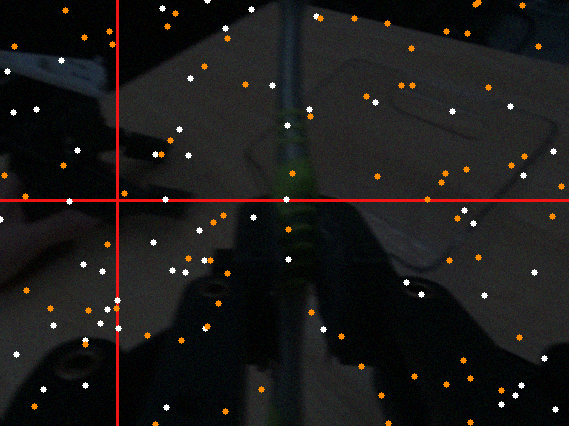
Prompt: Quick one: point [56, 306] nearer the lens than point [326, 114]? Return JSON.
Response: {"value": false}

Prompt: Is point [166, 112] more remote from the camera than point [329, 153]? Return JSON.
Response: {"value": true}

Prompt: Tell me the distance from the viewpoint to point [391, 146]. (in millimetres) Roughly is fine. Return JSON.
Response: {"value_mm": 243}

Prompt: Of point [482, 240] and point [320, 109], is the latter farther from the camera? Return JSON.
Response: {"value": true}

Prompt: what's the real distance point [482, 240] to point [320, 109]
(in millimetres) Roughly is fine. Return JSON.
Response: {"value_mm": 114}

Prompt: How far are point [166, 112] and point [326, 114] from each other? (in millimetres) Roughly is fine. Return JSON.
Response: {"value_mm": 262}

